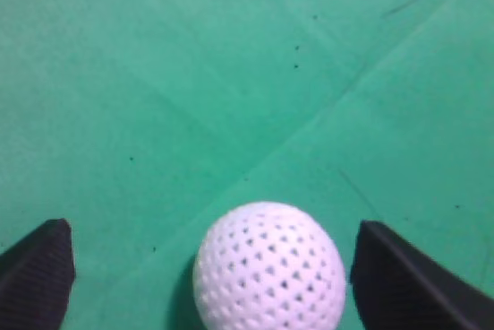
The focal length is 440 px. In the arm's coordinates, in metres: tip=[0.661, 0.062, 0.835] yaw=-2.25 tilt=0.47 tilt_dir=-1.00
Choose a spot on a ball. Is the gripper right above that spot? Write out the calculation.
Ball: pixel (270, 283)
Where the gripper would land: (215, 254)
Gap right in the image ~ 0.009 m
Gap up in the image ~ -0.003 m
Image right, in the arm's axes = (cos(yaw), sin(yaw)) = (cos(-2.25), sin(-2.25)) = (-0.628, -0.778)
Image up, in the arm's axes = (-sin(yaw), cos(yaw)) = (0.778, -0.628)
Move = gap right * image right + gap up * image up = 0.009 * (-0.628, -0.778) + (-0.003) * (0.778, -0.628) = (-0.008, -0.005) m
Target = tip + move = (0.661, 0.062) + (-0.008, -0.005) = (0.653, 0.057) m
Length of the move = sqrt((-0.008)**2 + (-0.005)**2) = 0.009 m
Lined up (within 0.02 m)? 0.009 < 0.02, so yes
